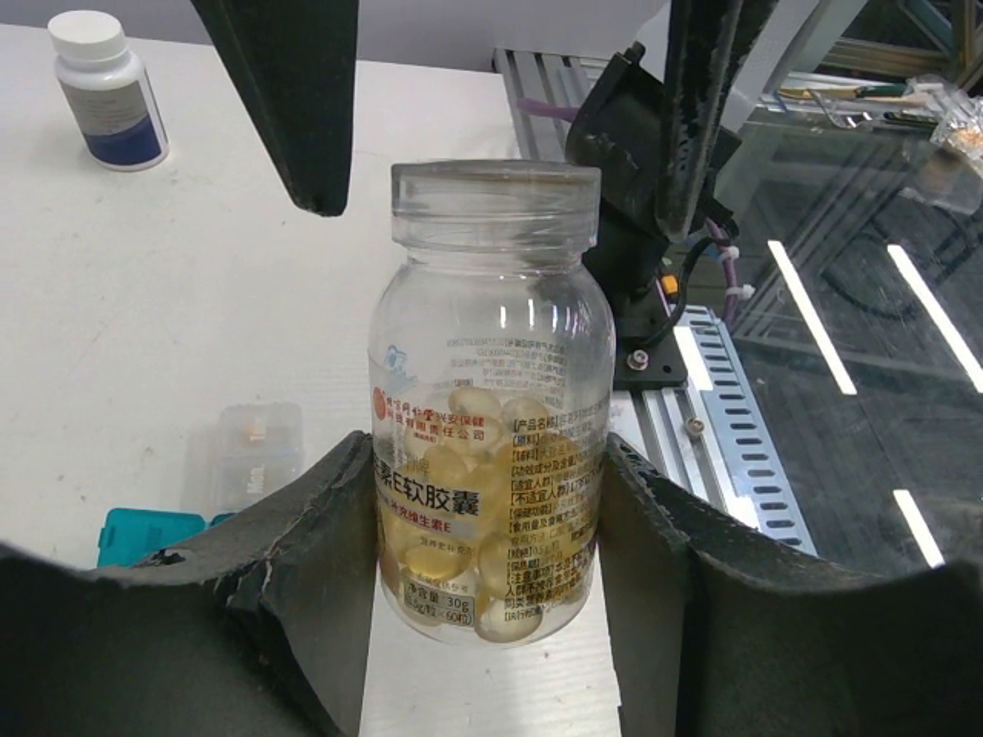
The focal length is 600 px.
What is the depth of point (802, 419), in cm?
39.4
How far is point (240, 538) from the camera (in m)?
0.082
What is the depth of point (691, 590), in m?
0.074
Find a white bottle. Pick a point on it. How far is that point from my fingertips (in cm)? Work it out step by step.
Where the fingertips would meet: at (492, 447), depth ≈ 14.9 cm
White bottle: at (103, 80), depth ≈ 36.9 cm
Forward = object depth - fingertip depth = 36.9 - 14.9 = 22.0 cm
Right of the fingertips ≈ -24.1 cm
Down from the fingertips ≈ -20.1 cm
Distance = √(forward² + right² + down²) = √(22.0² + (-24.1)² + (-20.1)²) = 38.3 cm
